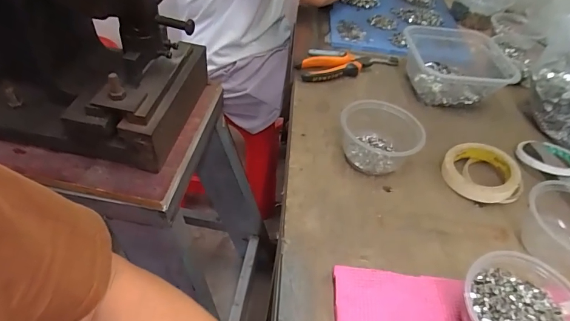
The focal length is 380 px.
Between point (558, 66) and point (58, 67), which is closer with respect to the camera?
point (58, 67)

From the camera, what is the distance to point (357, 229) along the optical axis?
464 millimetres

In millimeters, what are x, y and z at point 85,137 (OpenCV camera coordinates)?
(-269, -31, 510)

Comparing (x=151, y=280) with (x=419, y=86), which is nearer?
(x=151, y=280)

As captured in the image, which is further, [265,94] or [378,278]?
[265,94]

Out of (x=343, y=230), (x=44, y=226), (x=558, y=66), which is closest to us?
(x=44, y=226)

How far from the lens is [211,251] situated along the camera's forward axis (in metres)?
1.169

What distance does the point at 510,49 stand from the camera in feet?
2.518

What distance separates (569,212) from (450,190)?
0.146 meters

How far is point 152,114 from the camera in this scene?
1.661 feet

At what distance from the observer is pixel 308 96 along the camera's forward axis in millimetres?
654

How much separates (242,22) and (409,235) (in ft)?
2.070

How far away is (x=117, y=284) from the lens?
335 mm

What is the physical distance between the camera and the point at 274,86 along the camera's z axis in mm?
937

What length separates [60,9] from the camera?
0.438 metres

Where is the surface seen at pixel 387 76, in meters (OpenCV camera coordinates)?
(0.198, -0.163, 0.725)

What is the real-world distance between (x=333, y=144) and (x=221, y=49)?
0.449 m

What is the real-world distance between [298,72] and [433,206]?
1.086 feet

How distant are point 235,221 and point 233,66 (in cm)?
41.3

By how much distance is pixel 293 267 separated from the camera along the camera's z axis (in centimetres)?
42.6

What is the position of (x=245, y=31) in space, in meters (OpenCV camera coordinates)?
(-0.093, -0.303, 0.887)

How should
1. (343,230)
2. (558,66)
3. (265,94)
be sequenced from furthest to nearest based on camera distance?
(265,94) > (558,66) > (343,230)

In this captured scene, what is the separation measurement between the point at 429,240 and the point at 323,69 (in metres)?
0.362
